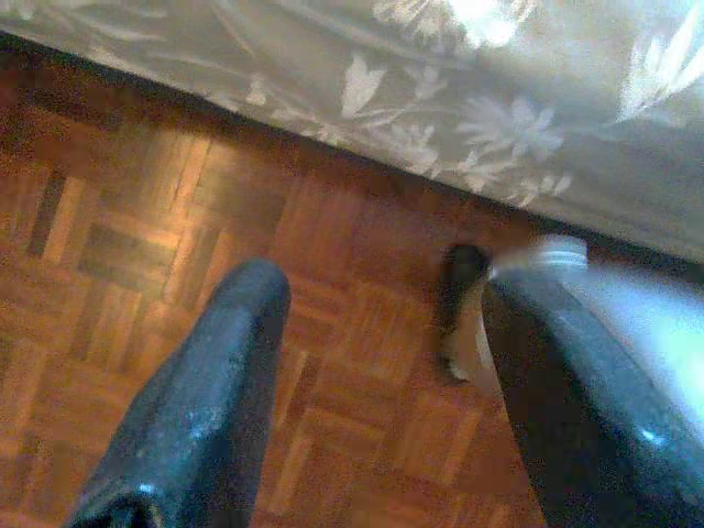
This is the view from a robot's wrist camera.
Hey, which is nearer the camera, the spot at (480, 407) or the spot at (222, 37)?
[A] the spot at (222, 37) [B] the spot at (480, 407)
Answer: [A] the spot at (222, 37)
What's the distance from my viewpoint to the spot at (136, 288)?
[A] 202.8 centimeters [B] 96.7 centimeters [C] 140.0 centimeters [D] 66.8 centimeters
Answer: [D] 66.8 centimeters
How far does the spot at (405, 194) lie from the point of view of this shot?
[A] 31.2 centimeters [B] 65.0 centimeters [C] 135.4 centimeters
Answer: [B] 65.0 centimeters
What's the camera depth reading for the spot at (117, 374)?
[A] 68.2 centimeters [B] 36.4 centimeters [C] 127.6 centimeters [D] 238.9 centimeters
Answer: [A] 68.2 centimeters
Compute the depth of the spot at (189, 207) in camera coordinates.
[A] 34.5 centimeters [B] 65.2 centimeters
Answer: [B] 65.2 centimeters
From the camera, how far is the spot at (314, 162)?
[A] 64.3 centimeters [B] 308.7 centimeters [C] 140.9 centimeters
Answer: [A] 64.3 centimeters
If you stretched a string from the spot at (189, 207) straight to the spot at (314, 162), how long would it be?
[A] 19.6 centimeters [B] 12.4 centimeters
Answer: [A] 19.6 centimeters
